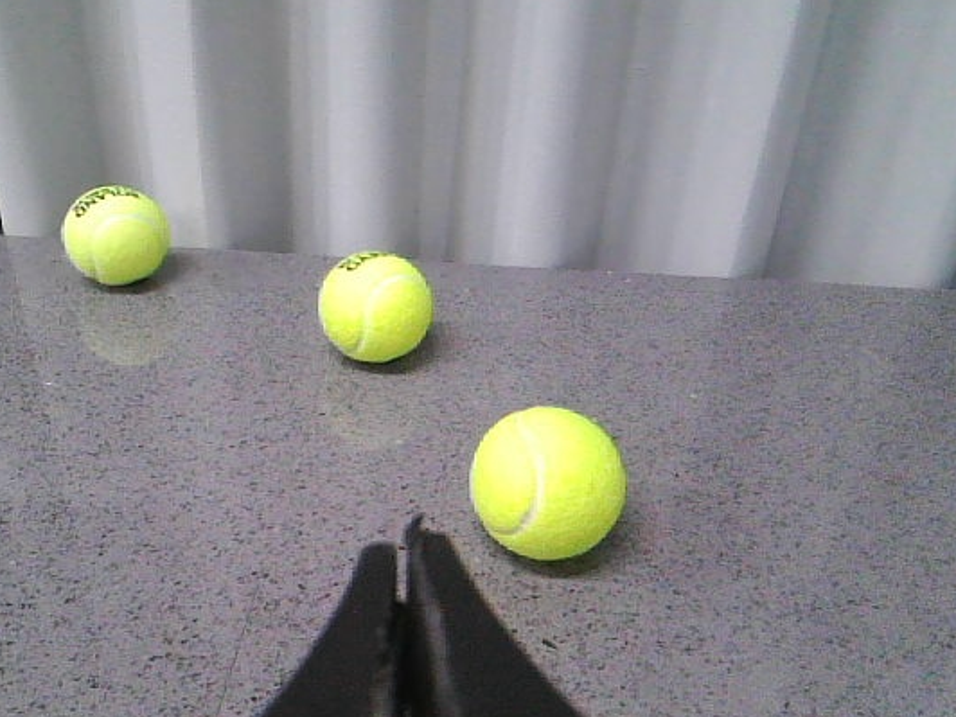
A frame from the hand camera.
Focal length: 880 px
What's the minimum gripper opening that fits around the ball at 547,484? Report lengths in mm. approximately 68 mm
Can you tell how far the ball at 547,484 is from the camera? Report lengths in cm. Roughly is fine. approximately 37 cm
